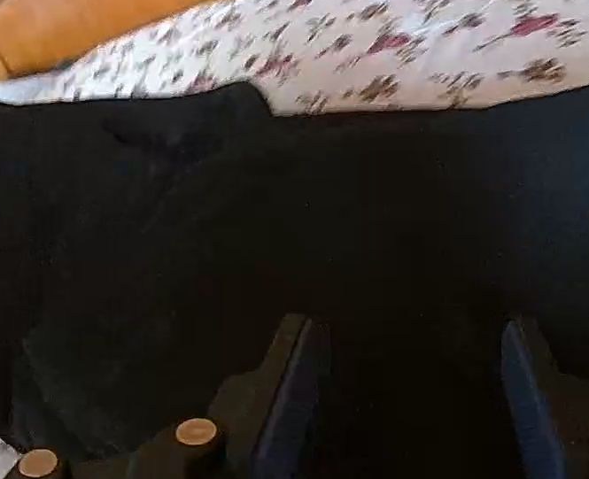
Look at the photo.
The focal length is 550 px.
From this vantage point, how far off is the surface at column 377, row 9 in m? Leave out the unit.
0.396
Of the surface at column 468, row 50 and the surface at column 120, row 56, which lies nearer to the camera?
surface at column 468, row 50
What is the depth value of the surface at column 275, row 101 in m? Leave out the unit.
0.365
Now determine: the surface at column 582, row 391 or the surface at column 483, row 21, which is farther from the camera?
surface at column 483, row 21
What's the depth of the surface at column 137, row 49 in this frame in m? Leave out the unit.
0.626
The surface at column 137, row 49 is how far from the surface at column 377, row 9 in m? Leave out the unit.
0.352
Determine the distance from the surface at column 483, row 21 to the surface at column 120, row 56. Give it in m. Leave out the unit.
0.485
